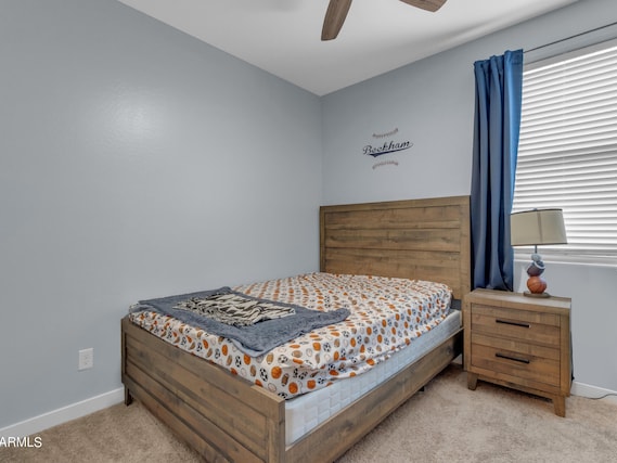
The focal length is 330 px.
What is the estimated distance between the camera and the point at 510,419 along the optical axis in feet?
6.23

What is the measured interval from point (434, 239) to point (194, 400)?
2174 mm

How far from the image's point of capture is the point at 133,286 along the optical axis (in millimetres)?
2255

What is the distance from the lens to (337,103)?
3656 millimetres

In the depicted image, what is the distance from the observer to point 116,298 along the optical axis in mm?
2175

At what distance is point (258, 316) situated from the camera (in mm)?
1745

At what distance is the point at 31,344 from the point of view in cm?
185

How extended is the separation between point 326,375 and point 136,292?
5.08 ft

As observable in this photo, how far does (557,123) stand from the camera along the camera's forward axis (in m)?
2.34

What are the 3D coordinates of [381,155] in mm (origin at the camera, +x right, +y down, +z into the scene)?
(732, -761, 3285)

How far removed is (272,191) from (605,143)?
8.41 ft

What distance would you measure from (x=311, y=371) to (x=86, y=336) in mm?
1574

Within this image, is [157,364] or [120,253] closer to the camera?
[157,364]

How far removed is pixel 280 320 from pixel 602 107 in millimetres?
2506

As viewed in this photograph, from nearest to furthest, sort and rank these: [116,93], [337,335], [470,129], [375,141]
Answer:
[337,335], [116,93], [470,129], [375,141]

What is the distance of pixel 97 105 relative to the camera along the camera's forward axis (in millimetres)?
2102

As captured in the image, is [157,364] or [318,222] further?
[318,222]

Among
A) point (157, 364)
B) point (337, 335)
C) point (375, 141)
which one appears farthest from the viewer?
point (375, 141)

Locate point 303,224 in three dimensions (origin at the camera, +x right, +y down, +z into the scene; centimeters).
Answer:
(-6, -7, 356)

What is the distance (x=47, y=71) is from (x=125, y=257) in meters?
1.18

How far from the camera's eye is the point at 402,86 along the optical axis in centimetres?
312

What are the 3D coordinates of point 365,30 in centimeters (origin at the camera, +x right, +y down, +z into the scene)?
(45, -156, 255)

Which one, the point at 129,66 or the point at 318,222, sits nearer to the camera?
the point at 129,66
